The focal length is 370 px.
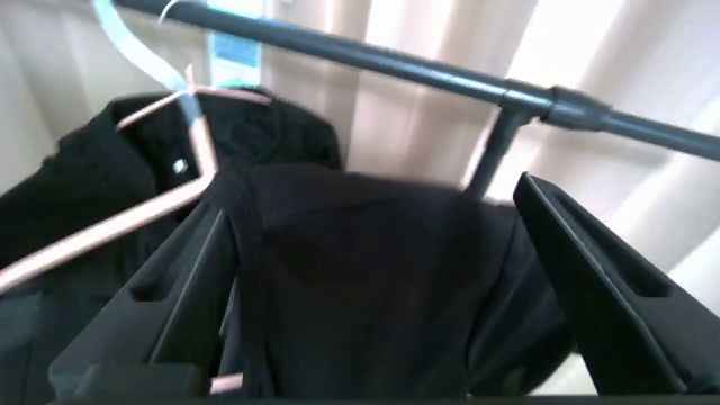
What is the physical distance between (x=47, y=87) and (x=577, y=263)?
33.29 inches

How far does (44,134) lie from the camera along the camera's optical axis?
71.0 cm

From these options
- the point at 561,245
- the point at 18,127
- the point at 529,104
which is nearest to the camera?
the point at 561,245

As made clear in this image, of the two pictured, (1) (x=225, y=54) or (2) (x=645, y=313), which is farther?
(1) (x=225, y=54)

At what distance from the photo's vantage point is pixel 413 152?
60.0 cm

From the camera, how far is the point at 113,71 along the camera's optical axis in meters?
0.594

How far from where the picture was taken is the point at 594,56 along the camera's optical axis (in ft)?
1.453

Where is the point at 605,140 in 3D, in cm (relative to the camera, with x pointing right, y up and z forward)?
(34.6, 8.7, 50.5)

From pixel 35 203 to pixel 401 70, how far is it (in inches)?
14.65

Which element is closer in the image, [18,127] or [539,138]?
[539,138]

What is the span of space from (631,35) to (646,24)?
1.6 cm

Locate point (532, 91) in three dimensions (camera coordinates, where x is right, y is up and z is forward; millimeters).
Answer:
(150, 96, 313)

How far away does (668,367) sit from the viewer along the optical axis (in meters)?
0.077

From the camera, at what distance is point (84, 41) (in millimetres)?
570

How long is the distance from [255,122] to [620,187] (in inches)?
21.22

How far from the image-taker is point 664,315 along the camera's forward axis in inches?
3.31

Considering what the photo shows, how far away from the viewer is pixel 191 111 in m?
0.422

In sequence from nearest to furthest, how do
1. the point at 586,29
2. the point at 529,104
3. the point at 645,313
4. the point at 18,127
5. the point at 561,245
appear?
the point at 645,313
the point at 561,245
the point at 529,104
the point at 586,29
the point at 18,127

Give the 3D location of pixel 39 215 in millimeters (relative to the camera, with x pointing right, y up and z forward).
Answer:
(-309, -13, 347)

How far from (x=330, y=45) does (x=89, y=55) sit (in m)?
0.487

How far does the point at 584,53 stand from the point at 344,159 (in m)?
0.368

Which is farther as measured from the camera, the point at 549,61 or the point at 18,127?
the point at 18,127

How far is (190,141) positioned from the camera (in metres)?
0.439
